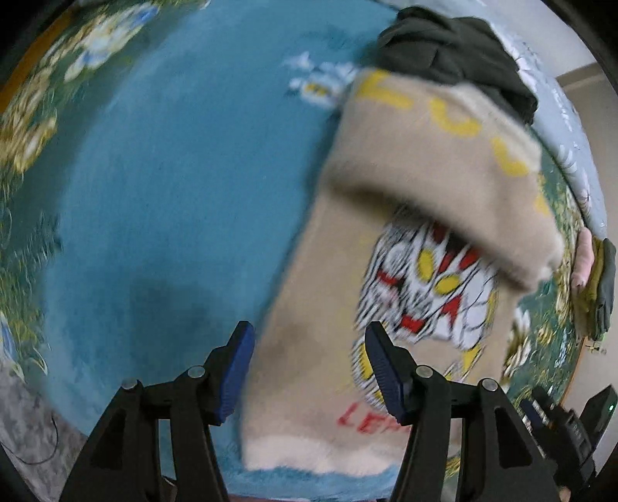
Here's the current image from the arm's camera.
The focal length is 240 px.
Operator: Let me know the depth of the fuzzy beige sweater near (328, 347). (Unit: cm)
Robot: It's roughly 17.9 centimetres from the lens.
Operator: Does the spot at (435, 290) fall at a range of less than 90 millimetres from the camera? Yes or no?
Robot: No.
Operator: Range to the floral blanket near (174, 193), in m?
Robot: Around 0.173 metres.
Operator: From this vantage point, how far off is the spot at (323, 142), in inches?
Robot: 7.7 inches.
